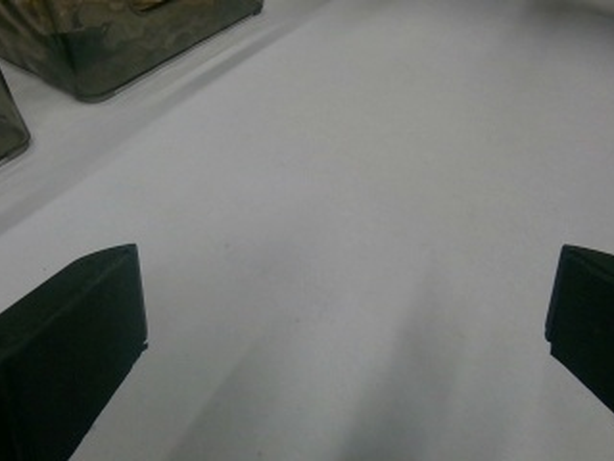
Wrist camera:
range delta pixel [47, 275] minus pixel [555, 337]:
5.6cm
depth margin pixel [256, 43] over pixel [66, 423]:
19.2cm
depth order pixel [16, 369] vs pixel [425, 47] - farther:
pixel [425, 47]
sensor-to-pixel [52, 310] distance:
6.1cm
